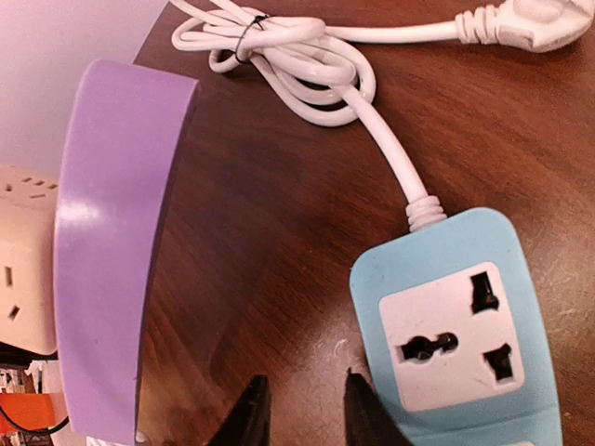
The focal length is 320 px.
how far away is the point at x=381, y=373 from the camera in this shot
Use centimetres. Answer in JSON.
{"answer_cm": 7.9}
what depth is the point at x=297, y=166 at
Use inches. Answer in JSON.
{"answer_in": 5.8}
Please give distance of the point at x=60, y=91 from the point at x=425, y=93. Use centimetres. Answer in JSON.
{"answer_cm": 44.3}
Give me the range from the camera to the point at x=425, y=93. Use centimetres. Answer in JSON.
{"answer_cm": 11.6}
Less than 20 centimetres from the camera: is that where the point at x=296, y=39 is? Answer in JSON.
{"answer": true}
